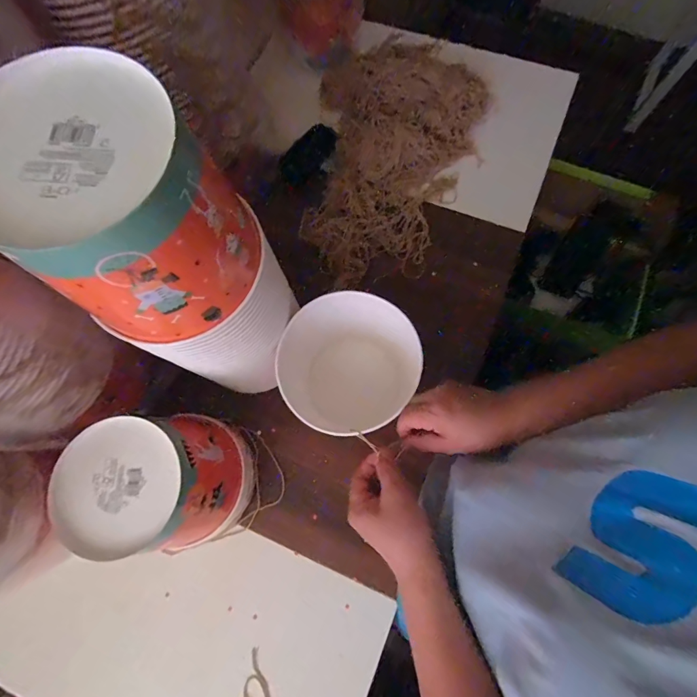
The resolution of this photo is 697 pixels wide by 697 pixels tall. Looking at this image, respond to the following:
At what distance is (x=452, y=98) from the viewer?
2.054ft

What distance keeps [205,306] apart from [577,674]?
1.015 feet

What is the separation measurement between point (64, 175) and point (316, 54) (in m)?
0.616

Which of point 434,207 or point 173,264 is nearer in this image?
point 173,264

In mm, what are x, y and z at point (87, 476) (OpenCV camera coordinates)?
(-260, 127, 380)

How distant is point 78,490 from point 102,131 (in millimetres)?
331

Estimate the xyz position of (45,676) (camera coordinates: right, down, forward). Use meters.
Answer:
(-0.362, 0.393, 0.457)

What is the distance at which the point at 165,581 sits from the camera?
0.504 meters

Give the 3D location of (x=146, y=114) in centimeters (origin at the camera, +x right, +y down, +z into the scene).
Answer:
(-11.4, -13.2, 21.6)

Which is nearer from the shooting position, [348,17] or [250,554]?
[250,554]

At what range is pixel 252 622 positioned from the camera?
1.589 ft

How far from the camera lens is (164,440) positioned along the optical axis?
1.235 feet

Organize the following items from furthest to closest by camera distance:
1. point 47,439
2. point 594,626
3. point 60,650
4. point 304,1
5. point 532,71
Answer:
point 532,71
point 304,1
point 60,650
point 47,439
point 594,626

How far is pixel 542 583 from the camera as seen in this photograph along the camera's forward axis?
8.92 inches

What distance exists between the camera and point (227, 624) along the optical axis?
48.4cm

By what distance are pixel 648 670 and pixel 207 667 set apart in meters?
0.498

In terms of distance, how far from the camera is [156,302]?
0.260 m

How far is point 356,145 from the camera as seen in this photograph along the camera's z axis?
1.978ft

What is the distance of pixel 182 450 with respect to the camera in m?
0.382

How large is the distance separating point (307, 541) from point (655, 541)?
400mm

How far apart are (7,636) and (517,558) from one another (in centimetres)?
60.8

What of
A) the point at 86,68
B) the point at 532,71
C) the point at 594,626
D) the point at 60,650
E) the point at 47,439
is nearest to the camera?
the point at 594,626

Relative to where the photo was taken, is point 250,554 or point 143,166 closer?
point 143,166
